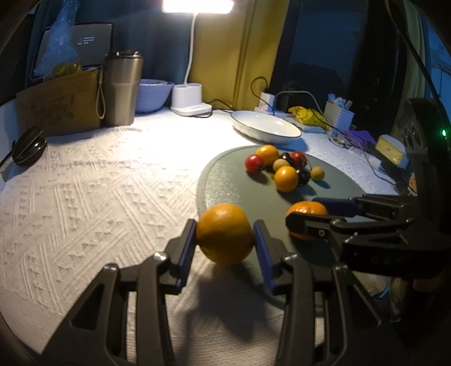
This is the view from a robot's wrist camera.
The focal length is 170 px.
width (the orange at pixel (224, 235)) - 0.035 m
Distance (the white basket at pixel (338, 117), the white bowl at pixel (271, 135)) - 0.412 m
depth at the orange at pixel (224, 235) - 0.098 m
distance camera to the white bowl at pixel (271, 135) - 0.317 m
